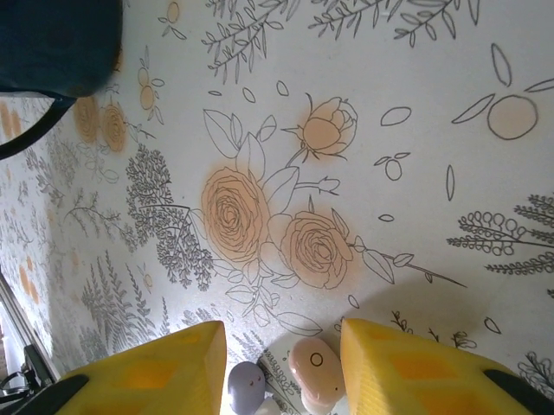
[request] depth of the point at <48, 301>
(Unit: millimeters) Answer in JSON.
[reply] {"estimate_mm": 366}
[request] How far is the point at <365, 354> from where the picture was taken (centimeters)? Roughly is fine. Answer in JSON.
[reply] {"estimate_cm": 7}
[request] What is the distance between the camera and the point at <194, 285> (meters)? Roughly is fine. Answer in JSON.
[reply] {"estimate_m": 0.17}
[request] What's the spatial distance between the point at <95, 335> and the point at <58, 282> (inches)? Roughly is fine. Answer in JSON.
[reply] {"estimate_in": 3}
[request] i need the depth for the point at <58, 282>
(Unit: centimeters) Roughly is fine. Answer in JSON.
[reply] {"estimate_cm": 33}
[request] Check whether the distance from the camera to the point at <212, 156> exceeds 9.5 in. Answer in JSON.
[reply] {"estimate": false}
